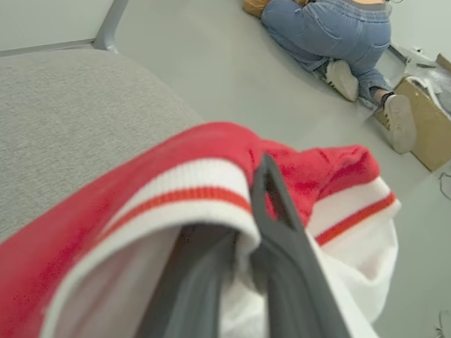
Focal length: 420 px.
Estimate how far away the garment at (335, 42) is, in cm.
195.4
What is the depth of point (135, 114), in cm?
48.3
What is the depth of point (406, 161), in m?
1.962
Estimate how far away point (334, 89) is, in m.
2.121
